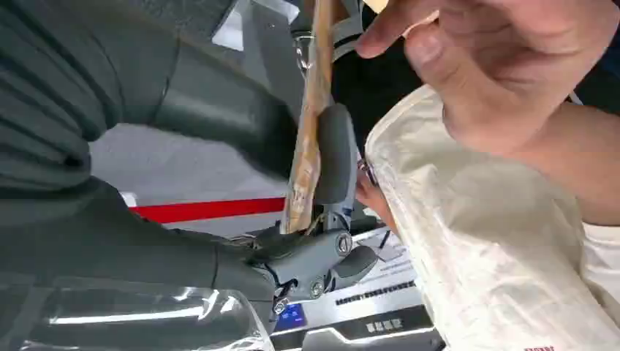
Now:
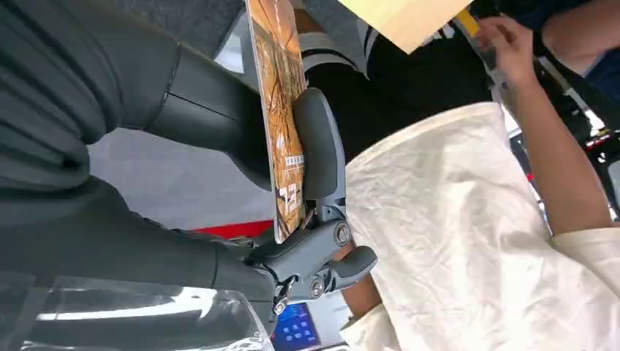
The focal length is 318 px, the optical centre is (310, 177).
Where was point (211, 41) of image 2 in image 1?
[212, 15]
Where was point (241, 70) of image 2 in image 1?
[240, 48]
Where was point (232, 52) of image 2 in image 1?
[232, 28]
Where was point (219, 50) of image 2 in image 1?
[220, 24]
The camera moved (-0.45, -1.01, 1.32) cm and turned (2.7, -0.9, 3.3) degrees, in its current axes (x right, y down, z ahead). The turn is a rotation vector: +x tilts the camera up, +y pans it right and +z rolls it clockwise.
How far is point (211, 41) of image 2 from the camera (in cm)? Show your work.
Same point in image 1: (212, 15)
Lens distortion: small
Without the rotation = (212, 15) rotated by (-2.7, 0.9, -3.3) degrees = (211, 40)
Shift in y = 40 - 41 = -1 px, too small to triangulate
Estimated depth: about 136.2 cm
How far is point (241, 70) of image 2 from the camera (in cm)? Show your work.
Same point in image 1: (240, 48)
Lens distortion: small
Without the rotation = (240, 48) rotated by (-2.7, 0.9, -3.3) degrees = (240, 70)
Shift in x = 240 - 241 = -1 px, too small to triangulate
Estimated depth: about 156.0 cm
